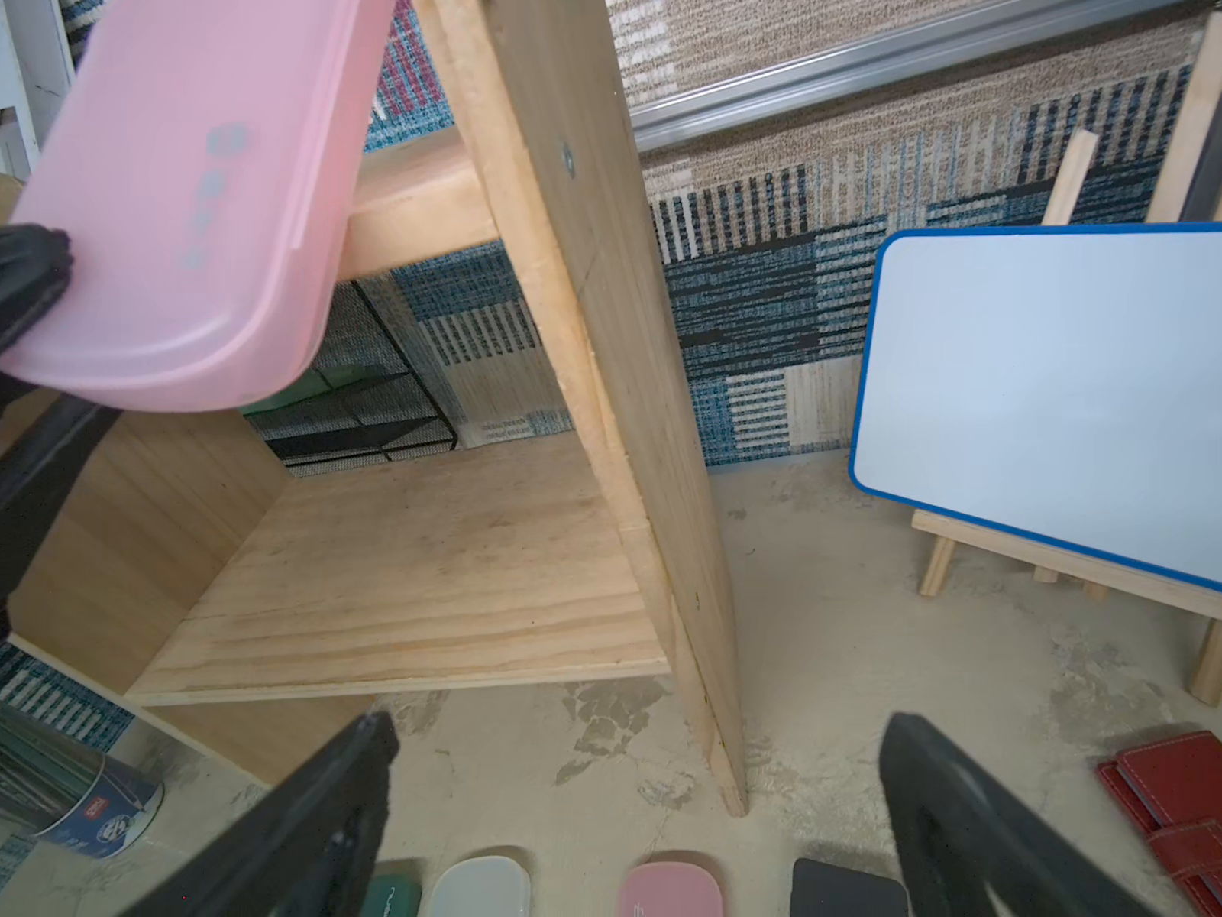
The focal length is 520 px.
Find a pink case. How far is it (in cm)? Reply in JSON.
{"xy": [200, 160], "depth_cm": 13.3}
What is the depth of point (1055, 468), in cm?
38.0
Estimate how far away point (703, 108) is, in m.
0.45
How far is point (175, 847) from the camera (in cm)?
48.9
